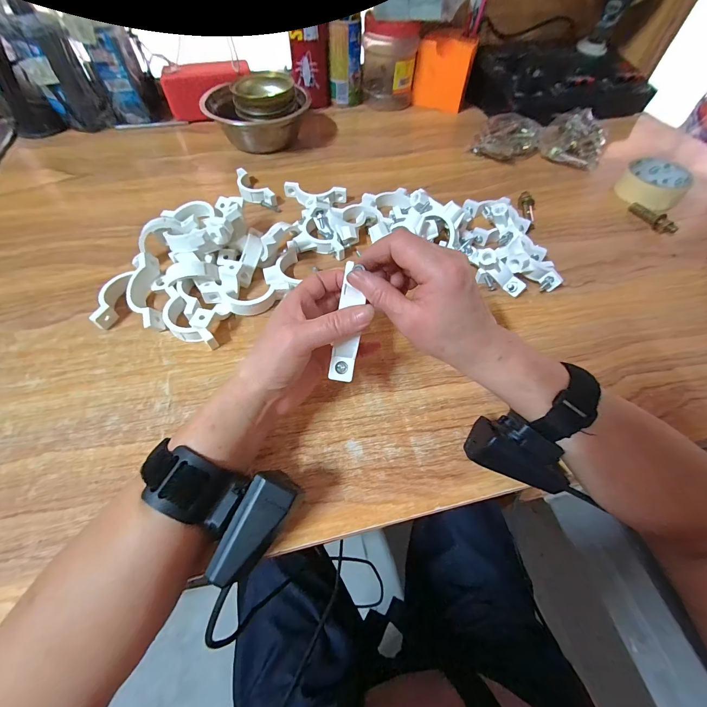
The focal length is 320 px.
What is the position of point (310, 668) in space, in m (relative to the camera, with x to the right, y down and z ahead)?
(-0.049, 0.365, 0.372)

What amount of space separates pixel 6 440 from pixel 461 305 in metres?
0.38

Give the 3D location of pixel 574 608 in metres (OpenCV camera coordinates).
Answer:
(0.590, 0.679, 0.855)

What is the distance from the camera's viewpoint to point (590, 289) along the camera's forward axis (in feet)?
1.21

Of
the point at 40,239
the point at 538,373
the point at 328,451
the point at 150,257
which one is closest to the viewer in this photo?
the point at 538,373

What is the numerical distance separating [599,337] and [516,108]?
48.8 centimetres

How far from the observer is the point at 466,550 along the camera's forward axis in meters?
0.46

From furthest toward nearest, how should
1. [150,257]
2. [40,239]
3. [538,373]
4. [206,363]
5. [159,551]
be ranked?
[40,239] > [150,257] > [206,363] > [538,373] > [159,551]

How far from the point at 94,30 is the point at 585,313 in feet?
2.58

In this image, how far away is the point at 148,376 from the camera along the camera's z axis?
30.6cm

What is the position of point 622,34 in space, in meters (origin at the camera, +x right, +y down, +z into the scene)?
(0.550, -0.652, 0.654)

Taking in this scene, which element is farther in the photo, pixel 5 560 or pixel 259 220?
pixel 259 220

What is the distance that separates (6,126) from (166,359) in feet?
2.03

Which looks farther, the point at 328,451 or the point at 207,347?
the point at 207,347

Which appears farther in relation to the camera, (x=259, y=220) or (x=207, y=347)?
(x=259, y=220)

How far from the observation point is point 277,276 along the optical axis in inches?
14.25

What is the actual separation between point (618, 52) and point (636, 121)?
0.16 metres

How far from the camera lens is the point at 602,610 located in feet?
2.71

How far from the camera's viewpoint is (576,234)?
1.416 feet

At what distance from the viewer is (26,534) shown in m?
0.23

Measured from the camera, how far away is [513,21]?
0.67 m

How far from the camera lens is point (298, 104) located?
53.0cm

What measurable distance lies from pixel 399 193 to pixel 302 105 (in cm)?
25.0
